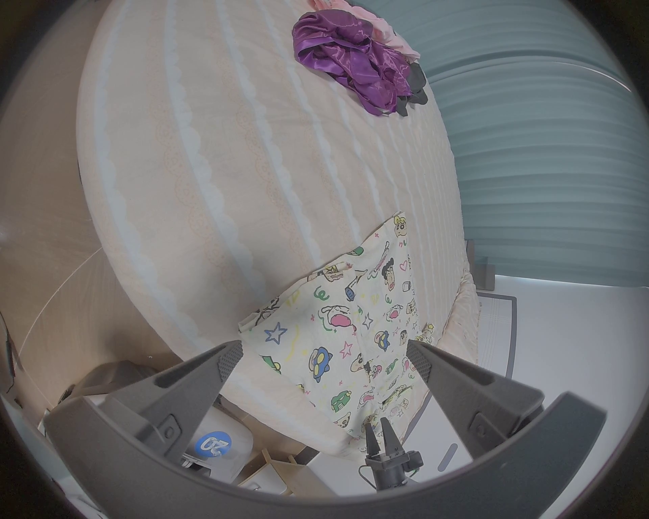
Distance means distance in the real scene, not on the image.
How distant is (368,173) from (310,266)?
18.7 cm

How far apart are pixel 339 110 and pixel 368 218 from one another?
17.9 cm

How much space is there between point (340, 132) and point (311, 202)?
12.9 centimetres

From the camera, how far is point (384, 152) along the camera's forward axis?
11.83 inches

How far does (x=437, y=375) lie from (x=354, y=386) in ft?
0.827

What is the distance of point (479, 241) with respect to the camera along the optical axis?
4.258 ft

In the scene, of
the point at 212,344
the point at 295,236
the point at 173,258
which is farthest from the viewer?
the point at 295,236

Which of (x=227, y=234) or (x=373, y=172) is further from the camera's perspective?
(x=373, y=172)

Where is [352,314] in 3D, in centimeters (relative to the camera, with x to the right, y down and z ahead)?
(3.9, 7.6, 23.3)

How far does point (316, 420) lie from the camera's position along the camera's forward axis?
0.723 ft

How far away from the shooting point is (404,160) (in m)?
0.360

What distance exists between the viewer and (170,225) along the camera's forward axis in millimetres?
111

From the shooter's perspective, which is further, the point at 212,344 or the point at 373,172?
the point at 373,172

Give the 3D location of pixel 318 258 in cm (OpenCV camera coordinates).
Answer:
(-0.6, -0.1, 21.0)

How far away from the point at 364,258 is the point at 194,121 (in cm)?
25.2

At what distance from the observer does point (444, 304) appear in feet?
2.218

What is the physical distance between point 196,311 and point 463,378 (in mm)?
181

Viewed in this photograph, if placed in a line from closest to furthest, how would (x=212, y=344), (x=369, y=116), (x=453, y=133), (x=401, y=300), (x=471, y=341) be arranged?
1. (x=212, y=344)
2. (x=369, y=116)
3. (x=401, y=300)
4. (x=471, y=341)
5. (x=453, y=133)

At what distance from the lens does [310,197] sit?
198 mm

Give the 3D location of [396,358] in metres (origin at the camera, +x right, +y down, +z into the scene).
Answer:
(0.179, 0.242, 0.376)

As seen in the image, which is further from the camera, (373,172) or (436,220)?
(436,220)

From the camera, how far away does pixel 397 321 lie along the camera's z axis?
13.87 inches

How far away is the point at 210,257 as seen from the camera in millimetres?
133
